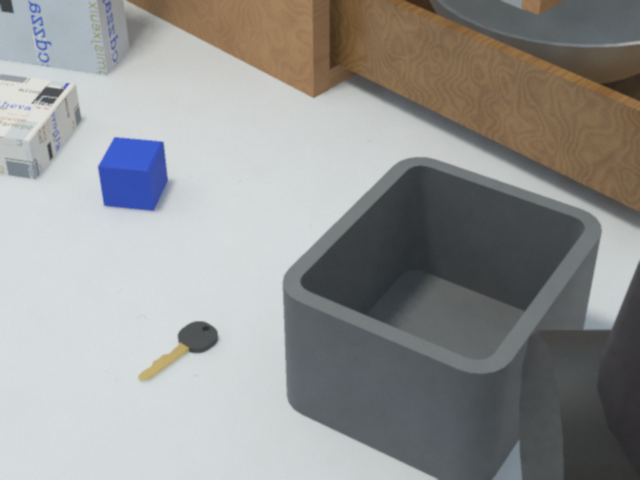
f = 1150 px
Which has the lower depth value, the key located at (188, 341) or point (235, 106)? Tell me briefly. The key located at (188, 341), by the look of it.
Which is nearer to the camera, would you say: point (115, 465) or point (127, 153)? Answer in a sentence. Point (115, 465) is the nearer one.
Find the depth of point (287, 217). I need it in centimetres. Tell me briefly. Depth: 66.5cm.
